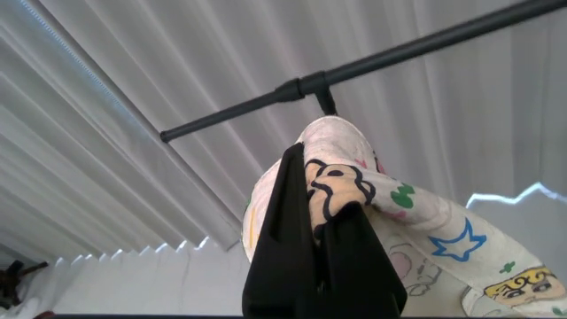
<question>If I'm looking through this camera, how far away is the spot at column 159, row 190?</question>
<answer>1.59m.</answer>
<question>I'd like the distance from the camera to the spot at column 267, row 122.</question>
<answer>1.25m.</answer>
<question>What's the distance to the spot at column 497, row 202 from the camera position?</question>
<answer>1.30m.</answer>
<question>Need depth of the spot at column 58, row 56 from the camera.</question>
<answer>1.16m.</answer>
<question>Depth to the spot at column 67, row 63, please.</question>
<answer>1.18m.</answer>
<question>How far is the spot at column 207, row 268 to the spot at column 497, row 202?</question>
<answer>1.60m.</answer>
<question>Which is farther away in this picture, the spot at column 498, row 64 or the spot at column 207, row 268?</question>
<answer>The spot at column 207, row 268.</answer>
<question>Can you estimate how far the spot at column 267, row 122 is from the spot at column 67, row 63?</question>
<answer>0.86m.</answer>
